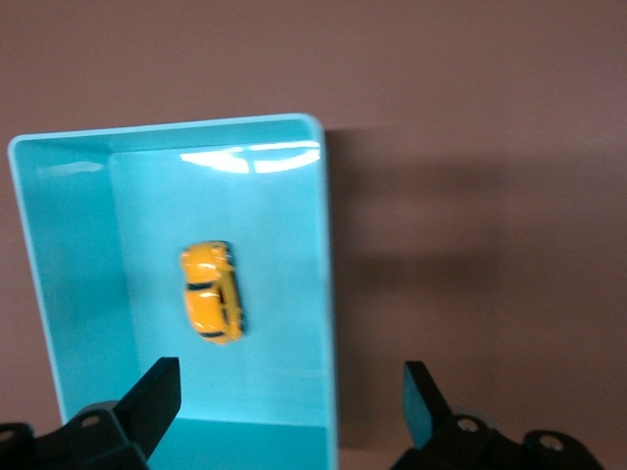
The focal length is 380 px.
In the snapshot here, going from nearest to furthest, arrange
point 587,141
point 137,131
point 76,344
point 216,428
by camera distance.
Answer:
point 137,131 < point 587,141 < point 76,344 < point 216,428

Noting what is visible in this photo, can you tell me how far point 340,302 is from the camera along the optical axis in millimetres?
377

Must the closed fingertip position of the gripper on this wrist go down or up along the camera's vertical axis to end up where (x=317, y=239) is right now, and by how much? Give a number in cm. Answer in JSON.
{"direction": "up", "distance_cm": 6.2}

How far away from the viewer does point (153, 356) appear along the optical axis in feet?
1.394

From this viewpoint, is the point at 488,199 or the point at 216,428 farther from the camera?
the point at 216,428

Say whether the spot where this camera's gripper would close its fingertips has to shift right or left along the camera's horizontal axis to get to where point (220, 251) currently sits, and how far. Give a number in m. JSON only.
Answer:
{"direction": "left", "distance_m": 0.082}

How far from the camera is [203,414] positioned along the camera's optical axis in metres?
0.427

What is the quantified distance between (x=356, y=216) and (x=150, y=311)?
0.813ft

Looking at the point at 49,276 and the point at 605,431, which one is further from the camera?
the point at 605,431

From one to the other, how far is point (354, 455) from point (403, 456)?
1.215 ft

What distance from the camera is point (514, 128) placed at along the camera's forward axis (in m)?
0.324

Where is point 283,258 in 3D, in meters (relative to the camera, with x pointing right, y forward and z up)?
(-0.033, 0.377, -0.020)

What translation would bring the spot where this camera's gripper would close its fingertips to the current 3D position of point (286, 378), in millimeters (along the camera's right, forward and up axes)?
(-21, 237, -85)

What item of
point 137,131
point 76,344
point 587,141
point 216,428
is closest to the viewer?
point 137,131

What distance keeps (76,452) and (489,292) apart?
34.2 centimetres

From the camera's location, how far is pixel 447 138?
33.4cm

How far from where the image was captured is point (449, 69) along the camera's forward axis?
32.3 cm

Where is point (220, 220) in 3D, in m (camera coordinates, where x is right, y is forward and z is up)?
(-0.096, 0.380, 0.018)

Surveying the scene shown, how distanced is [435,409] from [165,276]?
34.9 centimetres

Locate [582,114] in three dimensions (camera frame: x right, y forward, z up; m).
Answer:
(0.222, 0.315, 0.105)

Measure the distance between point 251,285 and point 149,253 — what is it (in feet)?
0.379

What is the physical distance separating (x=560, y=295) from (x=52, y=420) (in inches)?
23.10

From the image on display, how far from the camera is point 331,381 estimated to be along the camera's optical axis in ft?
0.971

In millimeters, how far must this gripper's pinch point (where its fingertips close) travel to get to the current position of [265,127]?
187

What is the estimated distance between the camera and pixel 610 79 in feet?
1.007

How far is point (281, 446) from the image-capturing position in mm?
384

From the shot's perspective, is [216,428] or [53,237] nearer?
[53,237]
